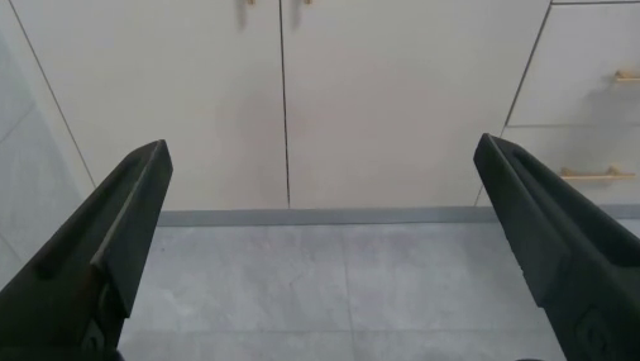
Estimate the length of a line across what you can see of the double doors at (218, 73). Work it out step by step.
Actual size ≈ 80.0 cm
Endpoints: (46, 73), (521, 73)
Size in pixels = 521 - 46 = 475 px
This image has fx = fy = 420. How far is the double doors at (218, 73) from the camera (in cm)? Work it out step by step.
Distance from the camera = focal length × actual size / size in pixels = 420 × 80.0 / 475 = 70.7 cm
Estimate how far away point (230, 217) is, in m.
1.012
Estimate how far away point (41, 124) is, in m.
0.740
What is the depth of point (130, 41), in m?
0.652
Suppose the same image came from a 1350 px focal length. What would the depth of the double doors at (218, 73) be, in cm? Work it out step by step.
Distance from the camera = focal length × actual size / size in pixels = 1350 × 80.0 / 475 = 227.4 cm
